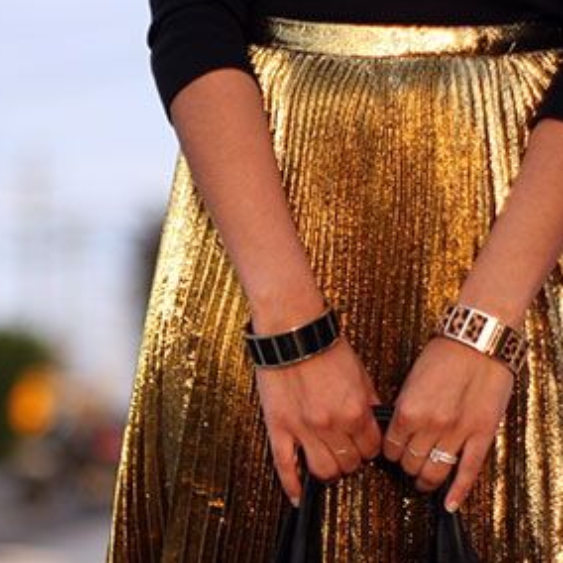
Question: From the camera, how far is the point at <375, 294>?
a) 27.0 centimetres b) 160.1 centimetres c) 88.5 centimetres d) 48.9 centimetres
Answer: b

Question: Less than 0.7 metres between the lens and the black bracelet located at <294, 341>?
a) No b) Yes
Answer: a

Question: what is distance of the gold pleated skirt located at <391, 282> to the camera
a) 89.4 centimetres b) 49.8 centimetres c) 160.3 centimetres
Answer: c

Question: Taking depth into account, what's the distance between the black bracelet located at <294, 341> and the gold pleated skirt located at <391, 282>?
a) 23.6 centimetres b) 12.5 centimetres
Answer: b

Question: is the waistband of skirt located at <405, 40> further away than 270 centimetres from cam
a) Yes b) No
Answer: b

